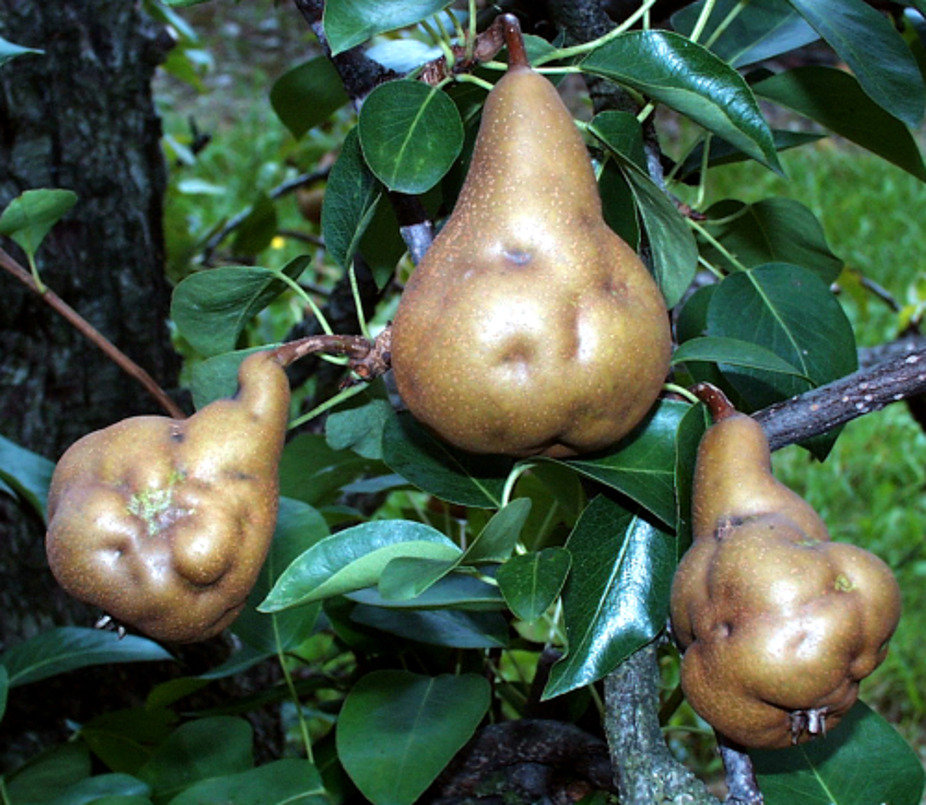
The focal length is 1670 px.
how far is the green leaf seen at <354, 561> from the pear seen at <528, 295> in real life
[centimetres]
Straight line: 8.7 centimetres.
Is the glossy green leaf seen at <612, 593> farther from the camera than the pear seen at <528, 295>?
Yes.
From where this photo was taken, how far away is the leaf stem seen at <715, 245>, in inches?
Depth: 20.8 inches.
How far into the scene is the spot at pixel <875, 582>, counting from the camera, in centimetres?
Depth: 39.2 centimetres.
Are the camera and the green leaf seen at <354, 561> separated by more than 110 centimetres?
No.
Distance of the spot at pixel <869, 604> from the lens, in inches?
Looks like 15.4 inches.
